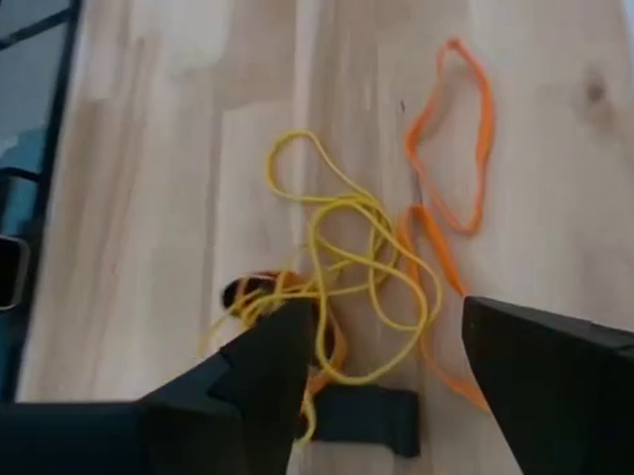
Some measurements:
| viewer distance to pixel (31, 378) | 25.5 cm |
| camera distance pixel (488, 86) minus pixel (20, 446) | 12.7 cm |
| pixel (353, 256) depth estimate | 17.5 cm |
